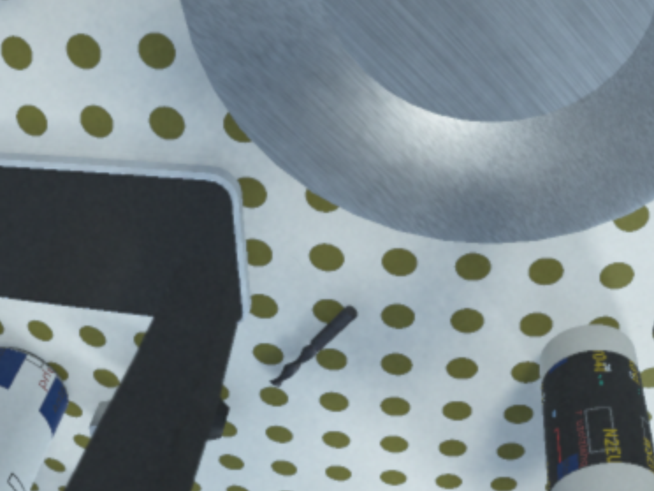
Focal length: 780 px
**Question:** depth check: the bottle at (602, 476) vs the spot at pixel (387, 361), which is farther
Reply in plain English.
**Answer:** The spot at pixel (387, 361) sits farther back.

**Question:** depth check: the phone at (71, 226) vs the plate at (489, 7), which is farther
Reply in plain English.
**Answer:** The phone sits farther back.

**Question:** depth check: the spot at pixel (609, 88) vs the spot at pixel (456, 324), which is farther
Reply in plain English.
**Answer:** The spot at pixel (456, 324) sits farther back.

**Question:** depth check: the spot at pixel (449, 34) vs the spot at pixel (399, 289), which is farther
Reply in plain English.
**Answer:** The spot at pixel (399, 289) sits farther back.

